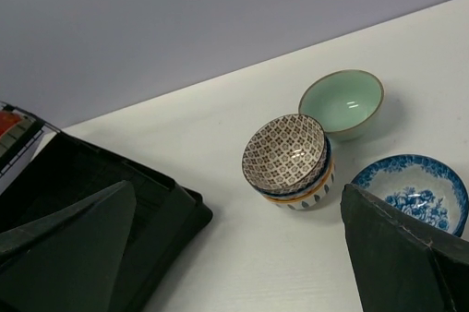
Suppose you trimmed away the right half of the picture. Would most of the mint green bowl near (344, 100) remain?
no
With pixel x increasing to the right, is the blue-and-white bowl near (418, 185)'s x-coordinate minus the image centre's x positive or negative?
positive
